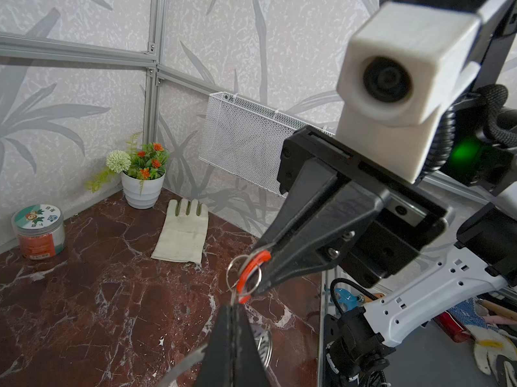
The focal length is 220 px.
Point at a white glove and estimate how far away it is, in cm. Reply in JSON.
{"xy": [184, 230], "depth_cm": 66.1}
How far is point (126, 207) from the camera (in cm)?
68.5
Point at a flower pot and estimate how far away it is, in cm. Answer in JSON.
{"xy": [141, 199], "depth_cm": 66.3}
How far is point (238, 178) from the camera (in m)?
0.760
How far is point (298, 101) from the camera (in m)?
0.599
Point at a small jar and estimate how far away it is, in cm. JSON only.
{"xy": [38, 221], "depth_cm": 45.9}
